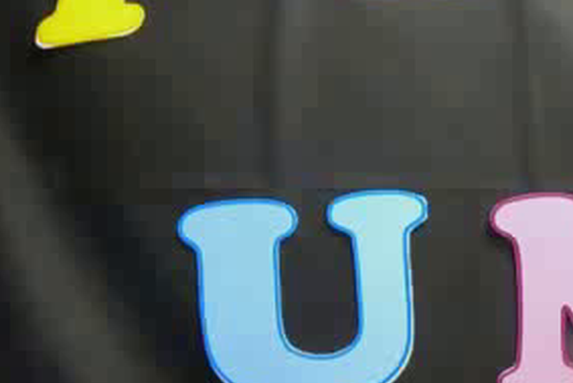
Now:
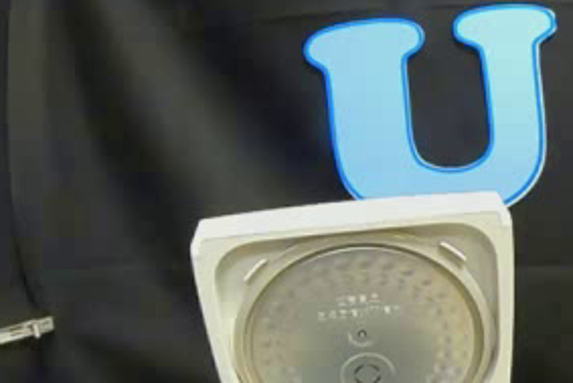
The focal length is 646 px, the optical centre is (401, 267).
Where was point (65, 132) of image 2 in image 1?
out of view
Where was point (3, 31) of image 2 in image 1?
out of view
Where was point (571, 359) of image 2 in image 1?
out of view
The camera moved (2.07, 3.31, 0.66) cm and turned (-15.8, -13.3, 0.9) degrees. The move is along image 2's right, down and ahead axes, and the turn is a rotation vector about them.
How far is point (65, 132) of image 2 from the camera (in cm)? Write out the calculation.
Match in image 1: out of view, so can't triangulate
Depth ≈ 89.1 cm
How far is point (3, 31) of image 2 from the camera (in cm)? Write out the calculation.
Match in image 1: out of view, so can't triangulate
Depth ≈ 83.8 cm
